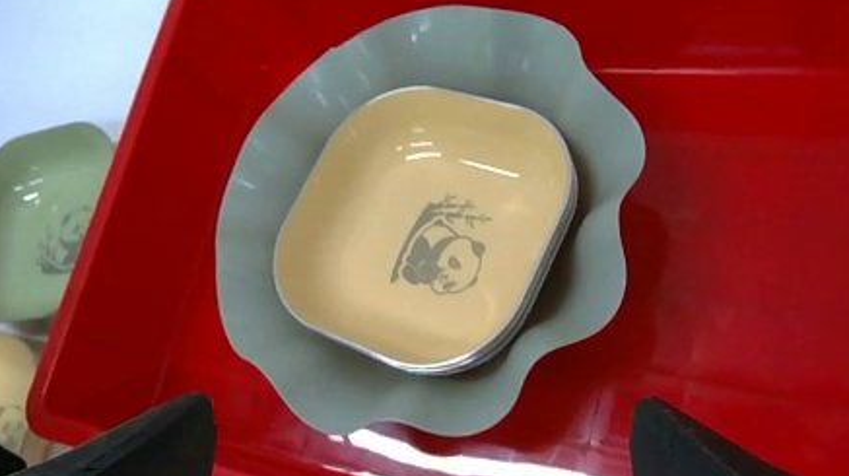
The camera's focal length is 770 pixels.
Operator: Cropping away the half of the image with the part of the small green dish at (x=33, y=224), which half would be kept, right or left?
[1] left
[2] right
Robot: 2
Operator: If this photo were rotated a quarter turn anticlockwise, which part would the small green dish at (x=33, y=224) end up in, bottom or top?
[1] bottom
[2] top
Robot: 1
